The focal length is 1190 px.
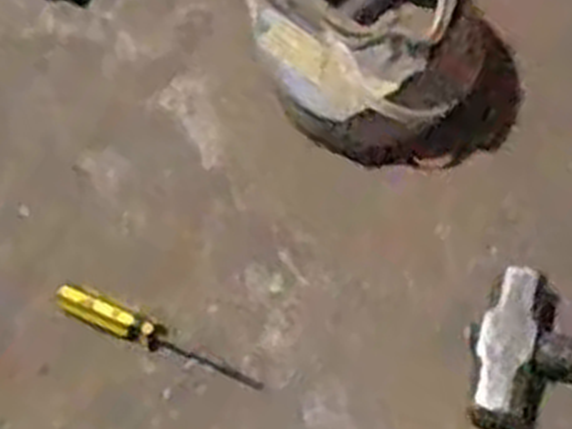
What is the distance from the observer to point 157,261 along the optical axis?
906 mm

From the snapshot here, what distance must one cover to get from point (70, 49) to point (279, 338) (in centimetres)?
29.5

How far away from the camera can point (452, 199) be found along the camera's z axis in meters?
0.903

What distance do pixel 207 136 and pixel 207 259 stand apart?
3.96 inches

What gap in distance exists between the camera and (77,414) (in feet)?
2.837

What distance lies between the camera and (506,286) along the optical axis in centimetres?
81.7

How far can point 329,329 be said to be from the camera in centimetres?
86.4

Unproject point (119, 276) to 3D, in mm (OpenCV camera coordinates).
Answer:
(-120, 46, 904)

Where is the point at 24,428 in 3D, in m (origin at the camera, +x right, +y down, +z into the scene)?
(-0.179, 0.149, 0.866)

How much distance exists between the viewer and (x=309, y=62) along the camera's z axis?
86.4 centimetres

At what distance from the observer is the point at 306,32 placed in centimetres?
86.0

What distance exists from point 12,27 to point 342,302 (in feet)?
1.150

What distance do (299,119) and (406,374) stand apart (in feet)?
0.718

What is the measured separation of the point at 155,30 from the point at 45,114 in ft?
0.349

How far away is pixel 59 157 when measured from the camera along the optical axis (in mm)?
948

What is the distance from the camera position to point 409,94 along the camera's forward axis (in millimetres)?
823

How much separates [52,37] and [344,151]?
0.250 m

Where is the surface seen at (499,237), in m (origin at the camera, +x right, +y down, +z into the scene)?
(0.161, 0.018, 0.887)
